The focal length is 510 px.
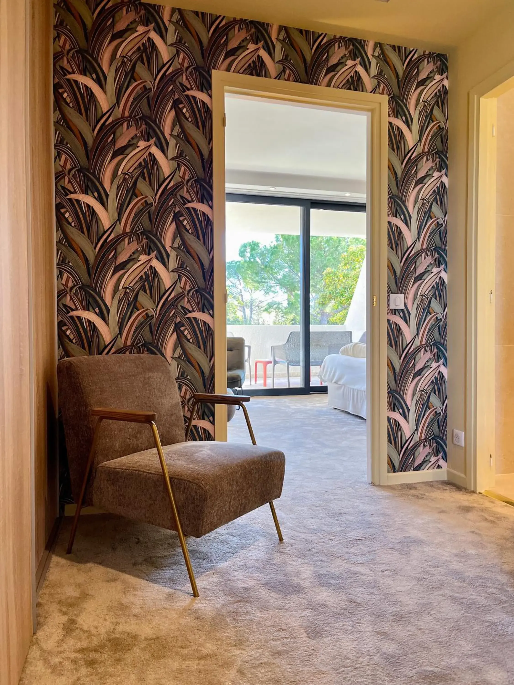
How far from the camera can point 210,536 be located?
240 cm

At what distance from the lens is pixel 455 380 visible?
10.5 ft

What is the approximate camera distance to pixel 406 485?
3.16 meters

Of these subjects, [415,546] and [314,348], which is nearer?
[415,546]

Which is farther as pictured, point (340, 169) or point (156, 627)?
point (340, 169)

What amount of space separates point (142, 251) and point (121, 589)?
1.65 meters

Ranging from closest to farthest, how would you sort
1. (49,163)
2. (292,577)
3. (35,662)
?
(35,662), (292,577), (49,163)

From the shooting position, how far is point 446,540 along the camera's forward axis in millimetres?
2303

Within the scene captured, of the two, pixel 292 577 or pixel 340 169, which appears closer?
pixel 292 577

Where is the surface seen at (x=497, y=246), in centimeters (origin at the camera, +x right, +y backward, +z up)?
(148, -315, 60)

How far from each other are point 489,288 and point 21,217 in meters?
2.60

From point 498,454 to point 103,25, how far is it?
3341 mm

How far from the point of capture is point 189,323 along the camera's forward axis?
2.82 metres

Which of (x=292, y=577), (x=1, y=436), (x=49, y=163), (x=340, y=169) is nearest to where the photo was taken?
(x=1, y=436)

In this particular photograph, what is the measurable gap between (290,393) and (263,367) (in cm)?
53

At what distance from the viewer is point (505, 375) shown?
320cm

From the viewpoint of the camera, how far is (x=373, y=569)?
6.62 feet

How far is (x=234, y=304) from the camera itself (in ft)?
23.5

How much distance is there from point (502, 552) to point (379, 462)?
1.05 metres

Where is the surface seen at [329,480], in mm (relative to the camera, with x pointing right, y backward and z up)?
(464, -3246, -876)

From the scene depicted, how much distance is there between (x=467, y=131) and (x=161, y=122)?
1817mm

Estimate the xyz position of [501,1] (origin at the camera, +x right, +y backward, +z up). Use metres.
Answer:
(1.29, -2.70, 1.81)

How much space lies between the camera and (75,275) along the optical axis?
8.66ft
